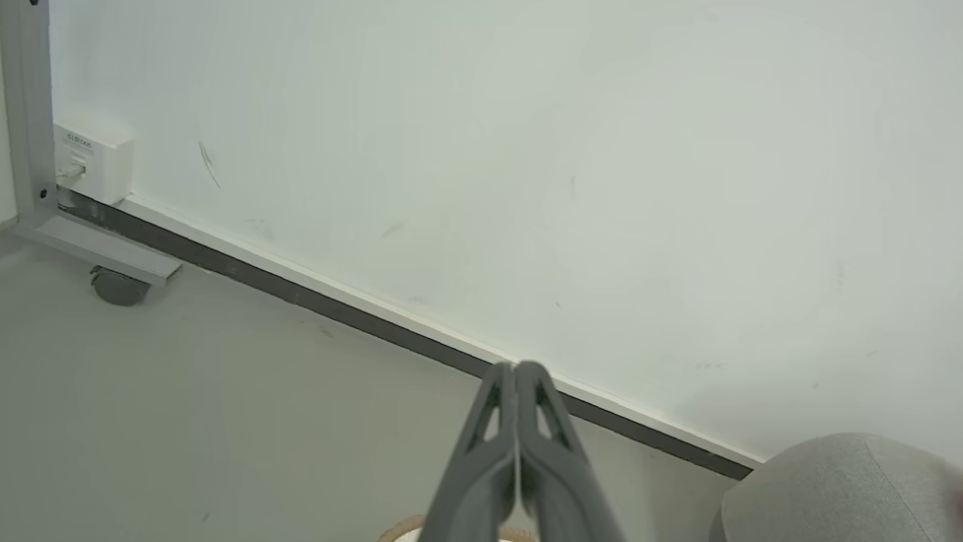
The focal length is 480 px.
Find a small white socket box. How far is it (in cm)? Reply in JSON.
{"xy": [93, 161], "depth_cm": 60.9}
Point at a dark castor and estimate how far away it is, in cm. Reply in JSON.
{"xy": [117, 285], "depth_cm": 60.4}
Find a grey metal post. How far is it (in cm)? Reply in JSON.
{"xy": [22, 90], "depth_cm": 46.9}
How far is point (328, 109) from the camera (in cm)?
60.8
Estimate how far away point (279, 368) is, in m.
0.67
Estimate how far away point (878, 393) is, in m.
0.83
